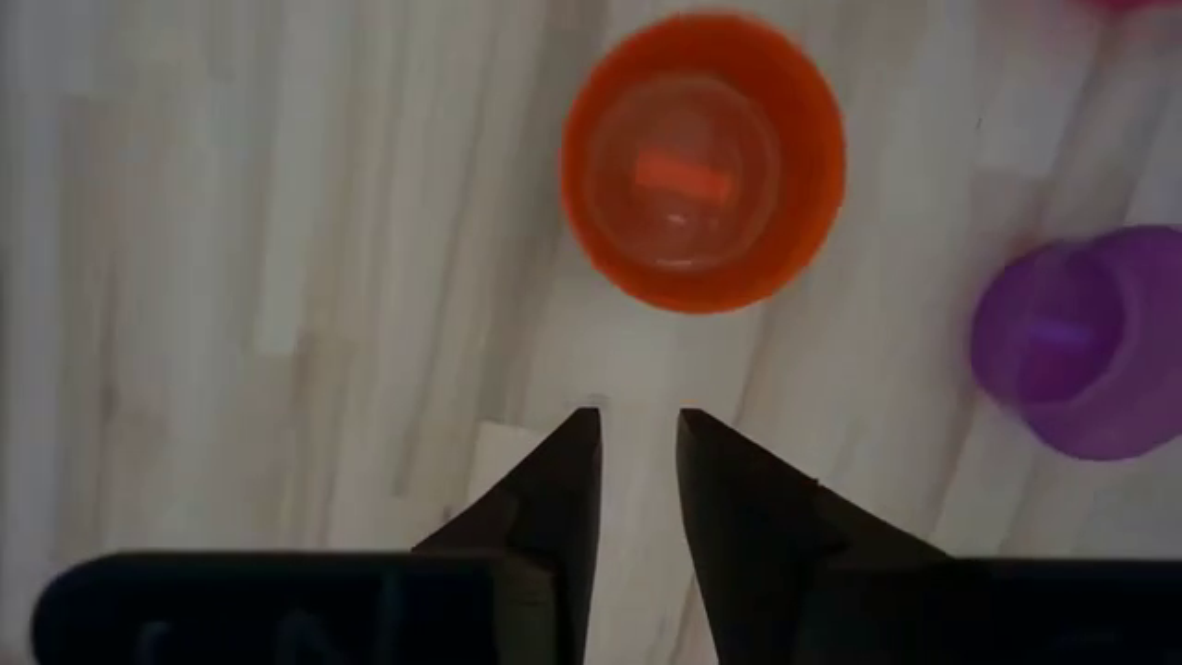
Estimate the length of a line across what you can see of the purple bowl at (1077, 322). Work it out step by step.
True size ~ 11.6 cm
Opposite edges: (1075, 244), (1075, 457)
Size in pixels = 457 - 244 = 213 px
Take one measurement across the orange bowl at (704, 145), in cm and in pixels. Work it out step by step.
True size ~ 11.5 cm
Opposite edges: (562, 163), (843, 163)
Size in pixels = 843 - 562 = 281 px
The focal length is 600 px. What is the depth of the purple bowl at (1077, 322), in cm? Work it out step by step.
Distance = focal length * true size / size in pixels = 600 * 11.6 / 213 = 32.7 cm
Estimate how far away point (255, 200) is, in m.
0.291
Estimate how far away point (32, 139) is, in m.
0.280
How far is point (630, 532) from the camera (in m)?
0.337
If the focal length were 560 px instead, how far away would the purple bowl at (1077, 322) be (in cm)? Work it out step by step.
Distance = focal length * true size / size in pixels = 560 * 11.6 / 213 = 30.5 cm
